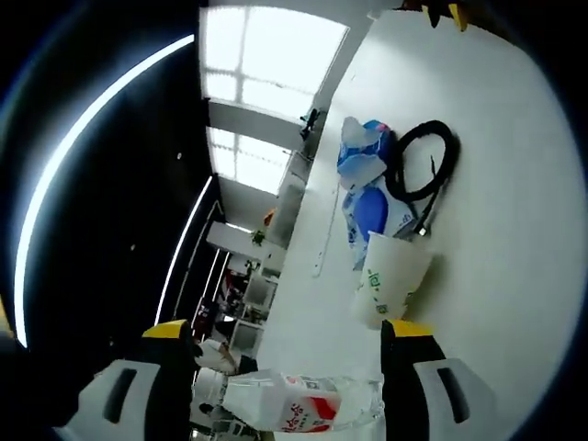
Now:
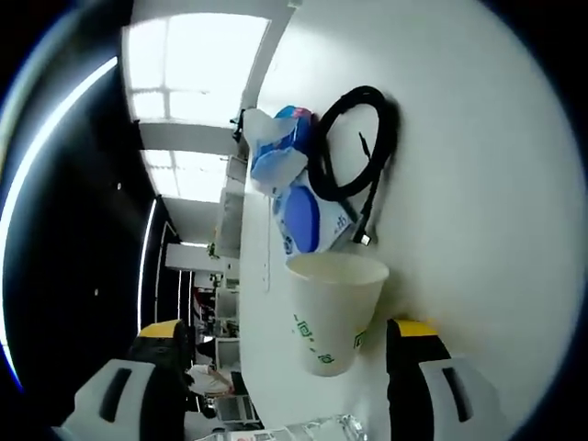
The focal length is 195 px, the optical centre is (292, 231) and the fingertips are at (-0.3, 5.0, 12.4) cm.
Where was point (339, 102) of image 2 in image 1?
[417, 128]
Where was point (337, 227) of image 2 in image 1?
[402, 222]
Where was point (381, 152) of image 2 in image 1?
[444, 172]
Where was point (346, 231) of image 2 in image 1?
[409, 224]
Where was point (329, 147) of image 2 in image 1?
[404, 161]
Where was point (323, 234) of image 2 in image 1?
[389, 227]
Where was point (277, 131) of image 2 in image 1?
[364, 139]
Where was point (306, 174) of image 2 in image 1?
[382, 178]
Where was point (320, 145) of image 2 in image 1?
[397, 158]
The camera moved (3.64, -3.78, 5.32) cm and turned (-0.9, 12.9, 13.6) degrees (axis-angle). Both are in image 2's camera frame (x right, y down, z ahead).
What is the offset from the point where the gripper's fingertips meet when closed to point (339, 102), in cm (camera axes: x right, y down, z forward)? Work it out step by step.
Same point in image 1: (417, 128)
Lens distortion: too large to triangulate
Estimated depth ~ 20.1 cm
Right of the camera ~ 6.0 cm
Down from the camera ~ -16.3 cm
From the fingertips = (right, down, depth) - fingertips = (6.0, -16.3, 20.1) - (-0.3, 5.0, 12.4) = (6.3, -21.3, 7.7) cm
Between the fingers? no
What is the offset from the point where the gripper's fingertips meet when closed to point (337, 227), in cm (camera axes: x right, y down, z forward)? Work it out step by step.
Same point in image 1: (402, 222)
Lens distortion: too large to triangulate
Estimated depth ~ 18.8 cm
Right of the camera ~ 4.5 cm
Down from the camera ~ -0.4 cm
From the fingertips = (right, down, depth) - fingertips = (4.5, -0.4, 18.8) - (-0.3, 5.0, 12.4) = (4.8, -5.4, 6.4) cm
Between the fingers? no
